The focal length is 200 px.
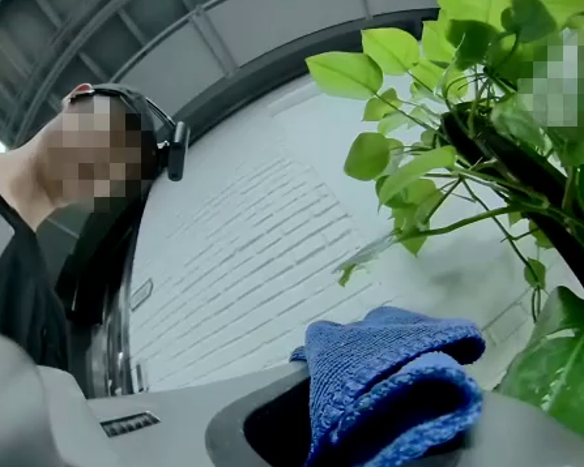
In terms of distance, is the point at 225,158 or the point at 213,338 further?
the point at 225,158

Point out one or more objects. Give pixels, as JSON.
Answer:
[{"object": "blue cloth", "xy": [383, 401]}]

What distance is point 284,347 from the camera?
1.857 ft

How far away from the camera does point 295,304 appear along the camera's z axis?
62.0 centimetres

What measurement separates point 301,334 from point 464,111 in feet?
2.238

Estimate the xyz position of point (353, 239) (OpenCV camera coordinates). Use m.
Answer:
(0.203, 0.017, 0.638)

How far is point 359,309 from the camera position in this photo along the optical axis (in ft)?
1.687

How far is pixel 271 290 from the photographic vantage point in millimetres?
691

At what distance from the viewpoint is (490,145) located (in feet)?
0.668

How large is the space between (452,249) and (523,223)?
11.22 inches

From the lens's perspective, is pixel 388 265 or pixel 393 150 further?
pixel 388 265

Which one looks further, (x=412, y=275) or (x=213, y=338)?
(x=213, y=338)

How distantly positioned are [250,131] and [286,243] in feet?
3.784

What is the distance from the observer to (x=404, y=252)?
1.740 ft

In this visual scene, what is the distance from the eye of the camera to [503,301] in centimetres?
31.8

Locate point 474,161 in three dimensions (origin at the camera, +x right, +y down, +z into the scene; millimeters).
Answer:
(287, -132, 231)

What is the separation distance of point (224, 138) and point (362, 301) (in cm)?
173.5

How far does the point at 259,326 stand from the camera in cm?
64.3
